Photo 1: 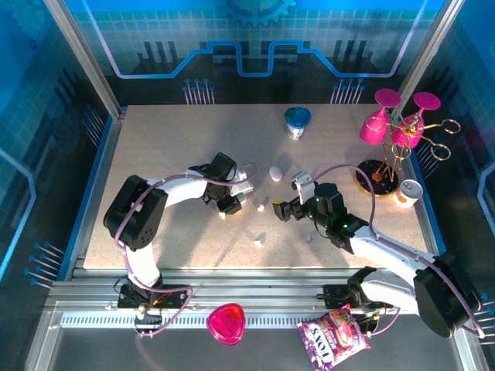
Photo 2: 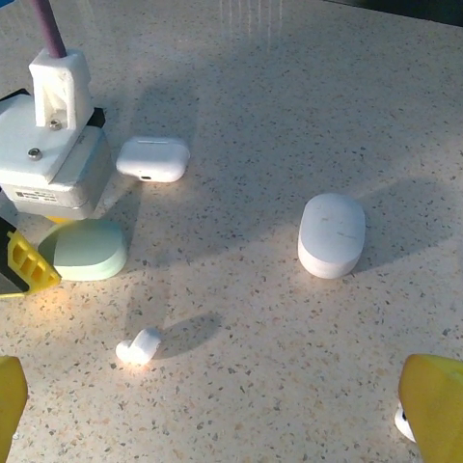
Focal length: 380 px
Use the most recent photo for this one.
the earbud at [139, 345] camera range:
21.9cm
